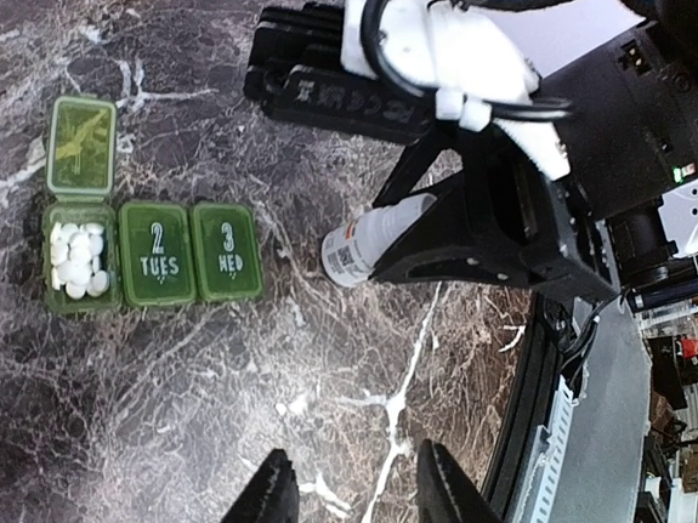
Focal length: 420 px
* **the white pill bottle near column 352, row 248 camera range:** 20.5 cm
